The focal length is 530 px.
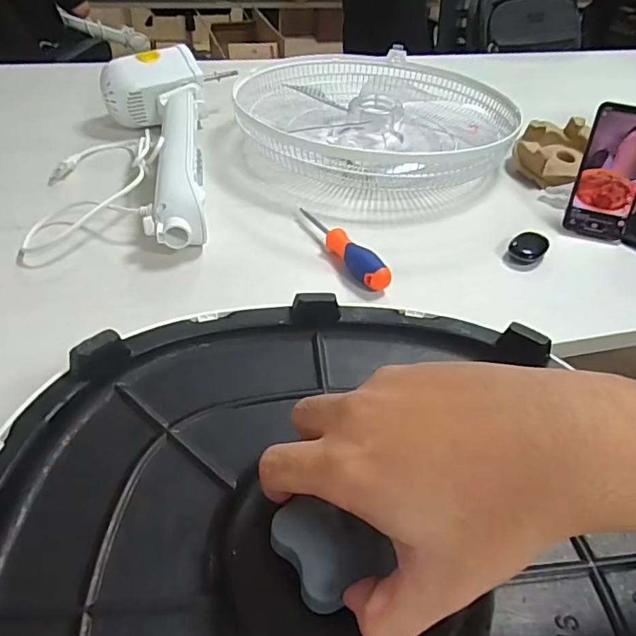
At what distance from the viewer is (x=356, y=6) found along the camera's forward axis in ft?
6.749

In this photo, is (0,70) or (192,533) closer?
(192,533)

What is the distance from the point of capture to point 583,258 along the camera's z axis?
639mm

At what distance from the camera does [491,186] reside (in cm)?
80.6

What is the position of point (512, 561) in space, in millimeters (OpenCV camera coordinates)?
(70, 88, 188)

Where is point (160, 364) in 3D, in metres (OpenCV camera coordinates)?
(-0.106, 0.031, 0.354)

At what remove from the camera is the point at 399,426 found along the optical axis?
8.16 inches

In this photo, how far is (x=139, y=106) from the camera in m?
0.844

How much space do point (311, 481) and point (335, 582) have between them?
5.4 centimetres

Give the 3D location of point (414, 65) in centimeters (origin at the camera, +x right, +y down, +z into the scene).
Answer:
(18.4, -48.2, 100.6)

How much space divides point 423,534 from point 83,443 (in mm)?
209

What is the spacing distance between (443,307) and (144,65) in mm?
611

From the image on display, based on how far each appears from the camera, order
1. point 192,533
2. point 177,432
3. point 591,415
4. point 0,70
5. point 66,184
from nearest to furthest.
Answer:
1. point 591,415
2. point 192,533
3. point 177,432
4. point 66,184
5. point 0,70

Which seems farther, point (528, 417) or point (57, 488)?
point (57, 488)

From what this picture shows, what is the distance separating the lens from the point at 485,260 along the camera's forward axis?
2.168ft

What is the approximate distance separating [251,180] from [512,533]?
0.676 m

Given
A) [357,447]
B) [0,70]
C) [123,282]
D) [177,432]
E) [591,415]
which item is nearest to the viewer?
[591,415]

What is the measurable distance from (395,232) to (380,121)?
242mm

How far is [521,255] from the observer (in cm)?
65.4

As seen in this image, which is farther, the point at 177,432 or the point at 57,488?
the point at 177,432

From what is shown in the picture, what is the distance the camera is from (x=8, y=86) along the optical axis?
1.010 meters

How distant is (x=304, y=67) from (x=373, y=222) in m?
0.424

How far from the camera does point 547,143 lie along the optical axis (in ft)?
2.731
